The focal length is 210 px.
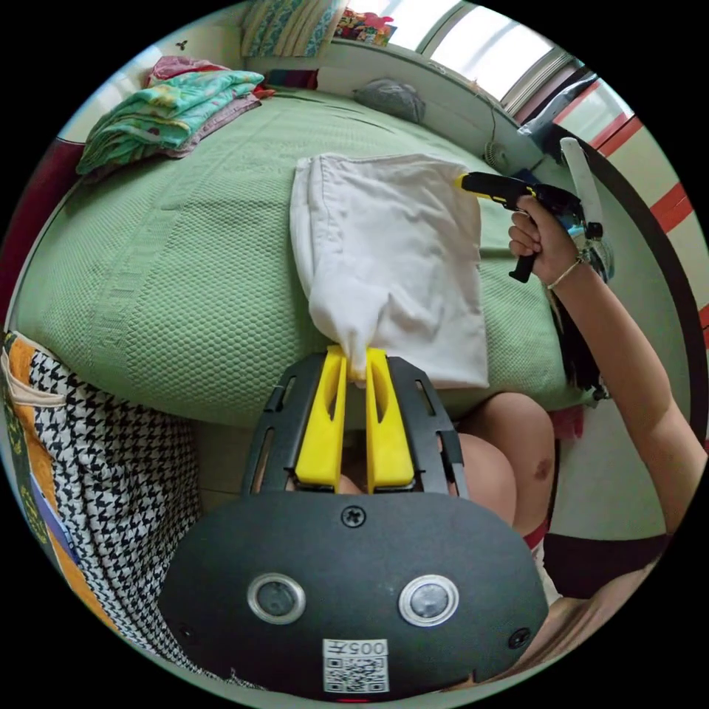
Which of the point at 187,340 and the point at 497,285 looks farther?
the point at 497,285

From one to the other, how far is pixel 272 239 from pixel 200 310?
0.377 ft

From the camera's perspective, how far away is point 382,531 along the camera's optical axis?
0.044 meters

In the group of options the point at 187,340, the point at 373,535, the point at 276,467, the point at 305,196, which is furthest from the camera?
the point at 305,196

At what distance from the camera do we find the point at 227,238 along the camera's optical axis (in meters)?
0.194

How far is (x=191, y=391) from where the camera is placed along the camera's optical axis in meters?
0.169

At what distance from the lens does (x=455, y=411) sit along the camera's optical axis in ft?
0.909

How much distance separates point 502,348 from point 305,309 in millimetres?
301

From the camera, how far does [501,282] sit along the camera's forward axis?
1.106 ft

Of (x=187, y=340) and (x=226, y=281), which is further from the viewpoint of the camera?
(x=226, y=281)

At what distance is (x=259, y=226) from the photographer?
0.207 meters

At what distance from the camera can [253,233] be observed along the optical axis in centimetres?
20.4

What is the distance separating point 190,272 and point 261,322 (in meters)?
0.110

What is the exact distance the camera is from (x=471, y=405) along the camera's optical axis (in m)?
0.278

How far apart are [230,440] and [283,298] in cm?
52.7

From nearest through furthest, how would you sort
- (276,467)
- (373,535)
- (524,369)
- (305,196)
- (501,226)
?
(373,535) → (276,467) → (305,196) → (524,369) → (501,226)

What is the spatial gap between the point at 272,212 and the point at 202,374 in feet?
0.690

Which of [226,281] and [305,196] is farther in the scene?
[305,196]

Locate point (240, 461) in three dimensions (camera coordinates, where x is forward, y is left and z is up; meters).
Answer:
(0.511, 0.346, -0.297)

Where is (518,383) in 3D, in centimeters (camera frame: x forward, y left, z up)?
(29.6, -27.8, -4.0)

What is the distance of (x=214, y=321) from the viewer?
17.4 centimetres

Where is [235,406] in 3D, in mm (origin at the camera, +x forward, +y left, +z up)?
(189, 126, -47)
